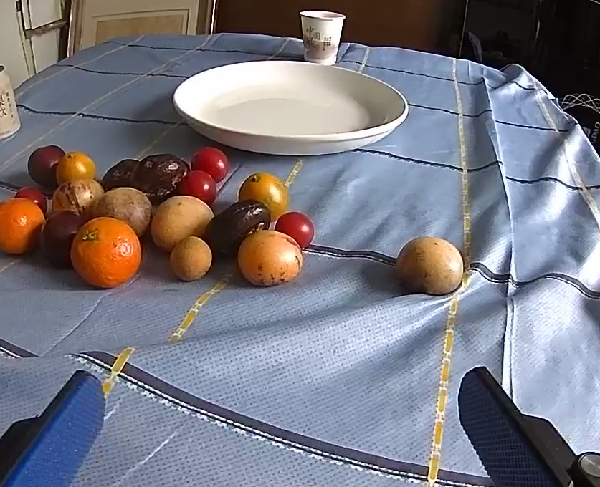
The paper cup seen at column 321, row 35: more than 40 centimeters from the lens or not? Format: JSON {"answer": true}
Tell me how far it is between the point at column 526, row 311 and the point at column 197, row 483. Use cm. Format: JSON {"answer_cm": 22.1}
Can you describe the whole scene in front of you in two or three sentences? I see a table covered with a blue cloth that has dark and yellow lines. A cluster of orange, red, yellow, tan and dark purple or brown fruit-like items sits on the left, with one tan item by itself on the right. Behind them are a white dish and a small cup, and part of a can shows at the left edge.
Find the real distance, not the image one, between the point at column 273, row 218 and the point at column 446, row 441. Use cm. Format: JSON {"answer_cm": 19.6}
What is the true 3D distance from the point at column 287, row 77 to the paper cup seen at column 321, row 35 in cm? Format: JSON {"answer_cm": 15.1}
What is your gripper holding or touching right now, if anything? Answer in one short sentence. My gripper is open and isn't holding anything.
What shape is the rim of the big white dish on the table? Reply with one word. Round
